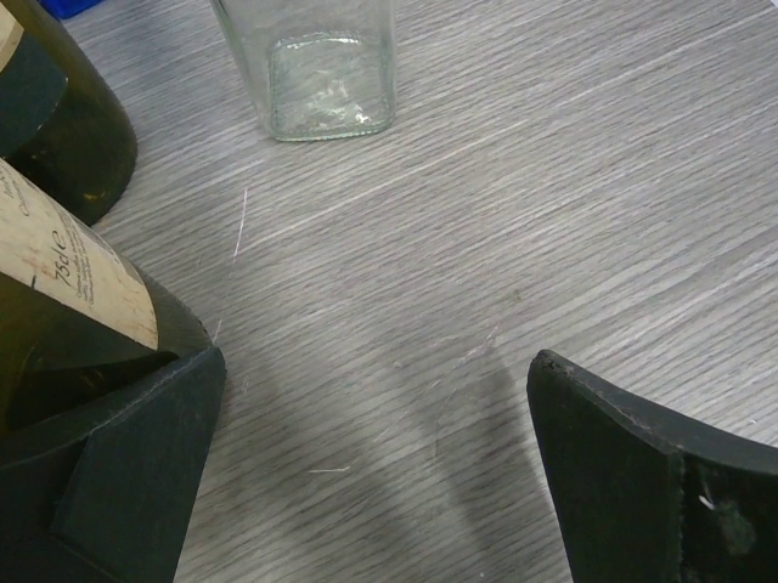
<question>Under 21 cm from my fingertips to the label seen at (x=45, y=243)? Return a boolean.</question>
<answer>true</answer>
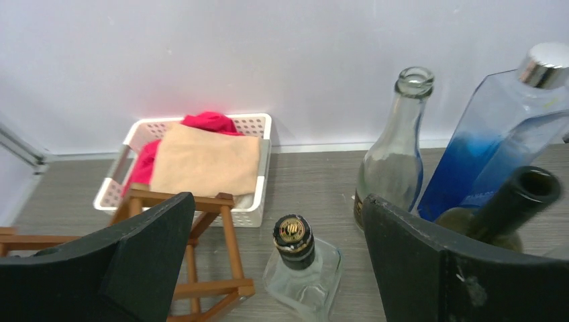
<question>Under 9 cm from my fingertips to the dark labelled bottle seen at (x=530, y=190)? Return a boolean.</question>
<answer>false</answer>
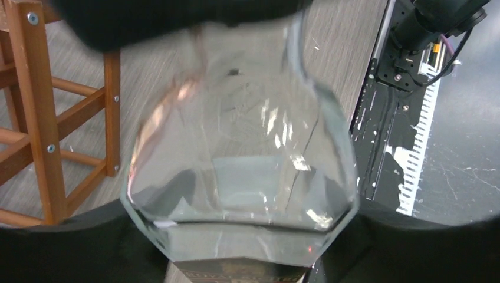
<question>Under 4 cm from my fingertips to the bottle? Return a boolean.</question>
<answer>false</answer>
